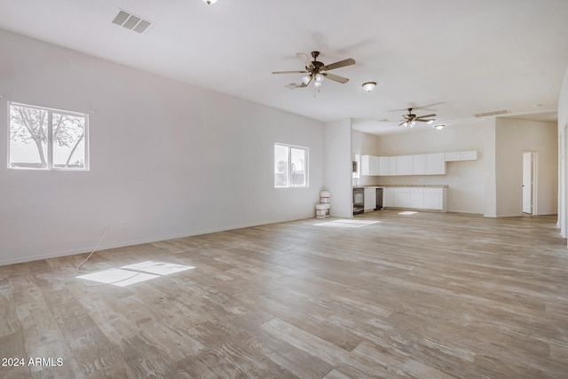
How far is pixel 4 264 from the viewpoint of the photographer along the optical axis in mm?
3629

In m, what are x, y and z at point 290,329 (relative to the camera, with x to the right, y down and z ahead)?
(0.05, 1.03, 2.01)

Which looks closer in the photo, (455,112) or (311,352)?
(311,352)

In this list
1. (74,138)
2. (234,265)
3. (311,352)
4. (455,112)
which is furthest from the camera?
(455,112)

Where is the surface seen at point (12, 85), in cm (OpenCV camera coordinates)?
(-367, -141, 370)

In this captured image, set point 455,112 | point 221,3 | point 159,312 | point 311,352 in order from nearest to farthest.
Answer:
point 311,352, point 159,312, point 221,3, point 455,112

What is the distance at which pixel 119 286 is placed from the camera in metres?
2.90

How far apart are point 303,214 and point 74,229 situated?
5.56 m

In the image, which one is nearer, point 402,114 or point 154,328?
point 154,328

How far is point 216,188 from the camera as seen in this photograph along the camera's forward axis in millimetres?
6035

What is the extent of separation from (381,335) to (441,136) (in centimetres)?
1003

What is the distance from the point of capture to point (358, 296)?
2.61 meters

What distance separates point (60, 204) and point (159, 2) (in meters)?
3.18

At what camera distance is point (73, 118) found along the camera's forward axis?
14.0ft

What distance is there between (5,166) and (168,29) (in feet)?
9.30

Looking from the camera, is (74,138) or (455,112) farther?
(455,112)

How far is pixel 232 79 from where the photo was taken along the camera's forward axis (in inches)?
207

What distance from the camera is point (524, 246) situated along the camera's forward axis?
4578mm

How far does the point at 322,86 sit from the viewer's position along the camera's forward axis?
5.61 metres

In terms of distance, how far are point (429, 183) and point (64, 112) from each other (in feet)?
36.0

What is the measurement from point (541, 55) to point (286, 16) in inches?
160

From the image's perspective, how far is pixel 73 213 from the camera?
4.16 m

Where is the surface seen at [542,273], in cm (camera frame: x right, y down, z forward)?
(303, 99, 320)
